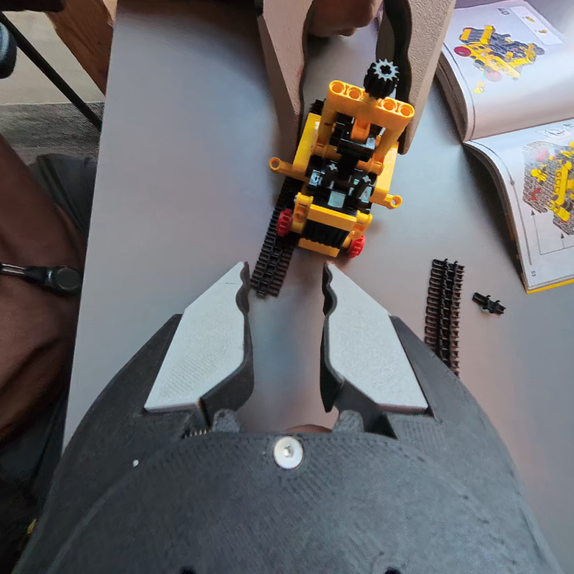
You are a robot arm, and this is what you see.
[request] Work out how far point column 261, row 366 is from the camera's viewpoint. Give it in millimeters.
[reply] It's roughly 154 millimeters from the lens.
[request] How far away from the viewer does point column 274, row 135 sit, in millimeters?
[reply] I'd say 183 millimeters.
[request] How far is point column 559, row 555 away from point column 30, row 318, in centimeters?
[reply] Straight line: 41.9 centimeters.
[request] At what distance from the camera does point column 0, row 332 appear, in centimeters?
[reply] That's 20.4 centimeters.
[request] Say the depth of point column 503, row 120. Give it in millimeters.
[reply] Roughly 179 millimeters from the viewpoint.
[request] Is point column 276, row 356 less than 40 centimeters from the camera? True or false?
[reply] true
